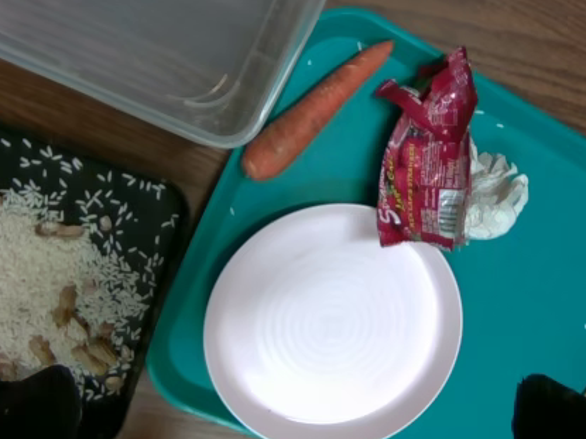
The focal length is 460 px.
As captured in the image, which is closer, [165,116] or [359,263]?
[165,116]

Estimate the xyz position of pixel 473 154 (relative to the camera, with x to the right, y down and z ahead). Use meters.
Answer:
(0.121, -0.043, 0.306)

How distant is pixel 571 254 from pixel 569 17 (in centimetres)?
18.2

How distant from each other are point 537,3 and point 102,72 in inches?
12.28

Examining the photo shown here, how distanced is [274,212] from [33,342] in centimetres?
18.8

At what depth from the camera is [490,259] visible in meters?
0.36

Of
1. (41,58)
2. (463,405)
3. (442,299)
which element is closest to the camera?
(41,58)

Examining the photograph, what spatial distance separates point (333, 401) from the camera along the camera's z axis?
34.6cm

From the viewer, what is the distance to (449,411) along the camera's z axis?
36.9 centimetres

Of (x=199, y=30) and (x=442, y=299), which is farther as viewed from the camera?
(x=442, y=299)

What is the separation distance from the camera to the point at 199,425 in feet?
1.12

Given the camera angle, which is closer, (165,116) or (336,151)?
(165,116)

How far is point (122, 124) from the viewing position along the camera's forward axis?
0.31 meters

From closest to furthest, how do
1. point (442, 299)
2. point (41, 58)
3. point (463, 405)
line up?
point (41, 58) → point (442, 299) → point (463, 405)

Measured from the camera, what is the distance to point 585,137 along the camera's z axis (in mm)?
354

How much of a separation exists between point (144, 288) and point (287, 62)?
0.19 m

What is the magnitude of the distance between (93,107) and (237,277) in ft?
0.49

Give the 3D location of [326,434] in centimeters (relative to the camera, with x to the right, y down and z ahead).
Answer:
(2.6, 16.2, 34.1)

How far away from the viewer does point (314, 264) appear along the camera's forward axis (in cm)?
33.1

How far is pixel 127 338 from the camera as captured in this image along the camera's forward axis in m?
0.32

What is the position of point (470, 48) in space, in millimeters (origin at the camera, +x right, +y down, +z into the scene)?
(129, -124, 333)

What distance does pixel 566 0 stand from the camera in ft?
1.11

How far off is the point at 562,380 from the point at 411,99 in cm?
27.2
